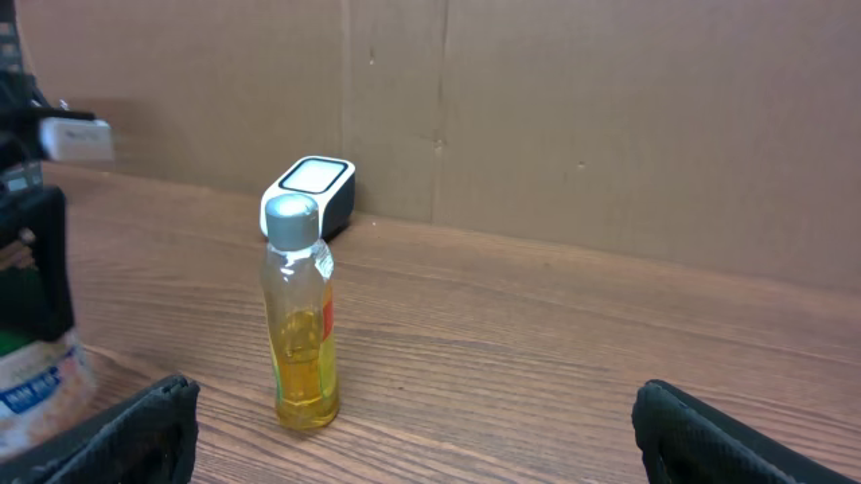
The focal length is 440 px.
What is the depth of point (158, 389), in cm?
8.3
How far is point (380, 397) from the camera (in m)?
0.34
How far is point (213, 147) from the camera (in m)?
0.72
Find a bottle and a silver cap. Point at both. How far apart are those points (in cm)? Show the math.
Bottle: at (297, 262), depth: about 26.3 cm
Silver cap: at (291, 209), depth: about 25.4 cm
Offset across the image: about 3.2 cm
Depth offset = 26.3 - 25.4 = 0.9 cm
Total distance = sqrt(offset across the image^2 + depth offset^2) = sqrt(3.2^2 + 0.9^2) = 3.3 cm
